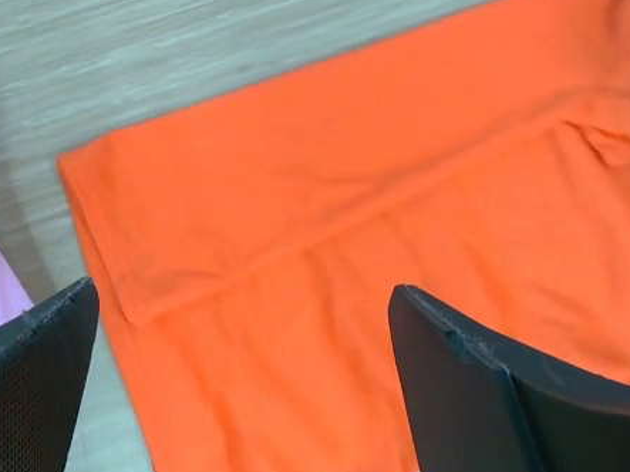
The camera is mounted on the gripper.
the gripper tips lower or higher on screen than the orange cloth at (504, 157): lower
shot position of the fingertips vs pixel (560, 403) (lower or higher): higher
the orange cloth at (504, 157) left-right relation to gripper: right
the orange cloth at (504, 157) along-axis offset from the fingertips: 24.0 cm
